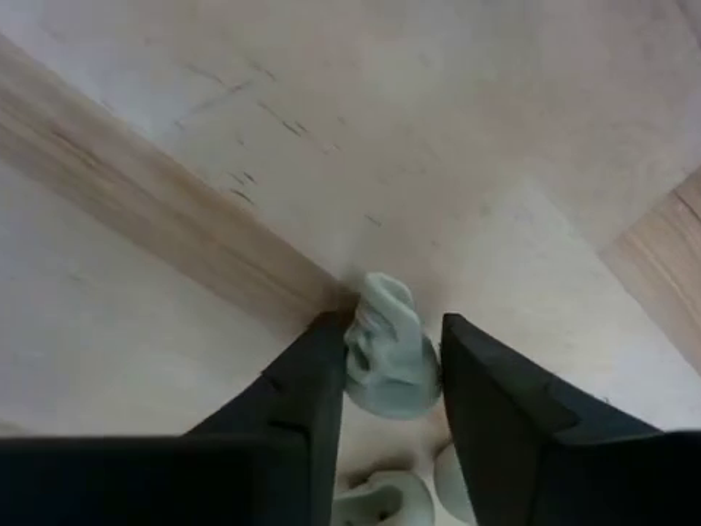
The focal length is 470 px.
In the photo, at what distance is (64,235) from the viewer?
0.304 ft

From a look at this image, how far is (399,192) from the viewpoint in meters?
0.099

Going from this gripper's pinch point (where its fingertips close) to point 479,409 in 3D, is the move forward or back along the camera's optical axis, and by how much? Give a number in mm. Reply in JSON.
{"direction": "back", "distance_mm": 28}

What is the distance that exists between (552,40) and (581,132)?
0.067 feet

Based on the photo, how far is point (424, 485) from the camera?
0.443ft

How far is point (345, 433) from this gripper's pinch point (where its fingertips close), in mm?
37

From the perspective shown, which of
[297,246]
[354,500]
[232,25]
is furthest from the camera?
[354,500]

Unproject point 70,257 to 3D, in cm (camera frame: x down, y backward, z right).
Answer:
(-0.1, -9.5, -5.6)

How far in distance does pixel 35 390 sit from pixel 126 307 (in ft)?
0.103

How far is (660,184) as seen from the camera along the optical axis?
10.7cm

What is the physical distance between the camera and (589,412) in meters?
0.064

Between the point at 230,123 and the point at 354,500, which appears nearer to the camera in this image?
the point at 230,123

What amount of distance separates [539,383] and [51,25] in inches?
3.78

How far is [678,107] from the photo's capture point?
99 mm

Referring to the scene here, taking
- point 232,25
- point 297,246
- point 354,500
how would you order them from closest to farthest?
point 232,25 → point 297,246 → point 354,500

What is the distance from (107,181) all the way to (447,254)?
0.234 ft

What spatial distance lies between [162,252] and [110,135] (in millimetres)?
24

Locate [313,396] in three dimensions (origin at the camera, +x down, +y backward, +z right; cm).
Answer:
(1.9, -6.8, -0.5)

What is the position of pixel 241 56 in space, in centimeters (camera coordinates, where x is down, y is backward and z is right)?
(-3.6, -8.3, -1.9)

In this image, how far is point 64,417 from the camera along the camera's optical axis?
0.370 ft

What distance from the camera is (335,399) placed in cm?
8.4

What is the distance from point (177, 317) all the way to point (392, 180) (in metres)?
0.055

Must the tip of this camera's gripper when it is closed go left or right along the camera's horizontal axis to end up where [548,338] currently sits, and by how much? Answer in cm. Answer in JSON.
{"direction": "right", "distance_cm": 4.0}

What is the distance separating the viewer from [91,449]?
0.034 m

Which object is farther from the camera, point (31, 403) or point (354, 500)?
point (354, 500)

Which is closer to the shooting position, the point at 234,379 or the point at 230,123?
the point at 230,123

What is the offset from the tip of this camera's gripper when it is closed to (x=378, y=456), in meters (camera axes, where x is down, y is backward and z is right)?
(0.037, -0.026, -0.004)
